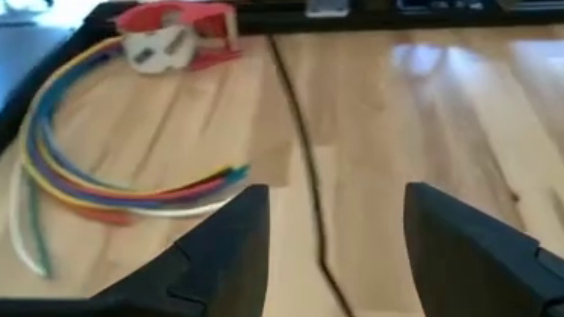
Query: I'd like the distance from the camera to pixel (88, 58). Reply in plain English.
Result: The camera sees pixel (88, 58) at a depth of 56.6 cm.
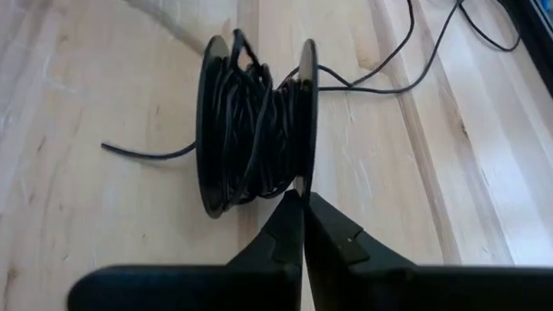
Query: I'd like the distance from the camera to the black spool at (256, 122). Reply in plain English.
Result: The camera sees the black spool at (256, 122) at a depth of 10.2 cm.
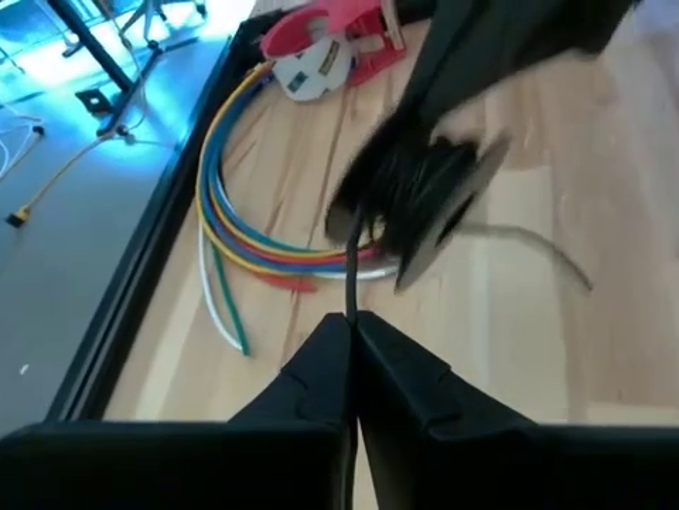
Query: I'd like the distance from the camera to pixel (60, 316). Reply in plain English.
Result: The camera sees pixel (60, 316) at a depth of 171.5 cm.
